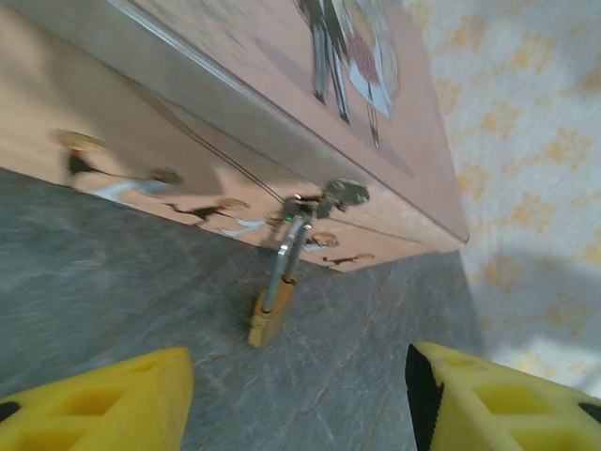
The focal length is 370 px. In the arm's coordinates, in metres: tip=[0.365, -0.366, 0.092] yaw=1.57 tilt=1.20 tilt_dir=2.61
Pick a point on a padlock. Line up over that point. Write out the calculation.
Padlock: pixel (269, 318)
Going straight down, the gripper lands at: (141, 379)
Offset right in the picture ≈ 0.043 m
Offset up in the picture ≈ 0.027 m
Picture right, in the arm's axes = (cos(yaw), sin(yaw)) = (cos(1.57), sin(1.57)) = (0.001, 1.000)
Picture up, in the arm's axes = (-sin(yaw), cos(yaw)) = (-1.000, 0.001)
Move = offset right × picture right + offset up × picture up = 0.043 × (0.001, 1.000) + 0.027 × (-1.000, 0.001) = (-0.027, 0.043) m
New position = tip + move = (0.365, -0.366) + (-0.027, 0.043) = (0.338, -0.323) m
Length of the move = √((-0.027)² + 0.043²) = 0.051 m
Lined up already (within 0.02 m)? 0.051 ≥ 0.02, so no
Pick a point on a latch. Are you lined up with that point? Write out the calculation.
Latch: pixel (331, 197)
Going straight down, the gripper lands at: (141, 379)
Offset right in the picture ≈ 0.023 m
Offset up in the picture ≈ 0.061 m
Picture right, in the arm's axes = (cos(yaw), sin(yaw)) = (cos(1.57), sin(1.57)) = (0.001, 1.000)
Picture up, in the arm's axes = (-sin(yaw), cos(yaw)) = (-1.000, 0.001)
Move = offset right × picture right + offset up × picture up = 0.023 × (0.001, 1.000) + 0.061 × (-1.000, 0.001) = (-0.061, 0.023) m
New position = tip + move = (0.365, -0.366) + (-0.061, 0.023) = (0.304, -0.343) m
Length of the move = √((-0.061)² + 0.023²) = 0.065 m
Lined up (within 0.02 m)? 0.065 ≥ 0.02, so no
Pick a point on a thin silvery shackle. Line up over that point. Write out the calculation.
Thin silvery shackle: pixel (289, 246)
Going straight down, the gripper lands at: (141, 379)
Offset right in the picture ≈ 0.026 m
Offset up in the picture ≈ 0.049 m
Picture right, in the arm's axes = (cos(yaw), sin(yaw)) = (cos(1.57), sin(1.57)) = (0.001, 1.000)
Picture up, in the arm's axes = (-sin(yaw), cos(yaw)) = (-1.000, 0.001)
Move = offset right × picture right + offset up × picture up = 0.026 × (0.001, 1.000) + 0.049 × (-1.000, 0.001) = (-0.049, 0.026) m
New position = tip + move = (0.365, -0.366) + (-0.049, 0.026) = (0.316, -0.340) m
Length of the move = √((-0.049)² + 0.026²) = 0.055 m
Lined up already (within 0.02 m)? 0.055 ≥ 0.02, so no
